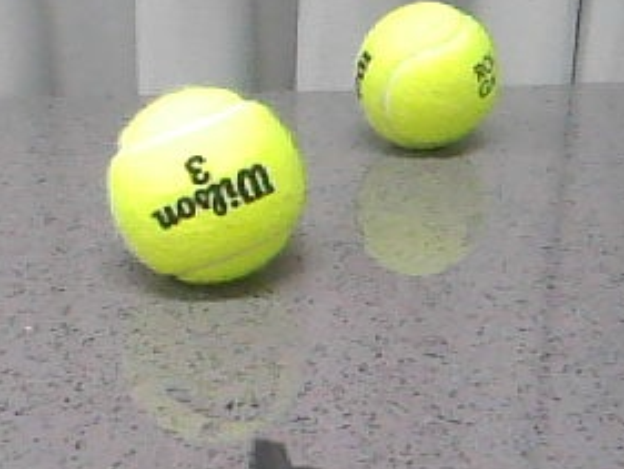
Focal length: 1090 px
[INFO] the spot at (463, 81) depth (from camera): 20.3 inches.
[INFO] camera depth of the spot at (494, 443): 11.6 inches.
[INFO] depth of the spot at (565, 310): 14.7 inches.
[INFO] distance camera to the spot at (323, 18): 25.7 inches.
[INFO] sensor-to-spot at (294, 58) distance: 26.4 inches.
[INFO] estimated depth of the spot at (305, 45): 26.0 inches.
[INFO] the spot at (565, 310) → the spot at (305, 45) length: 13.0 inches.
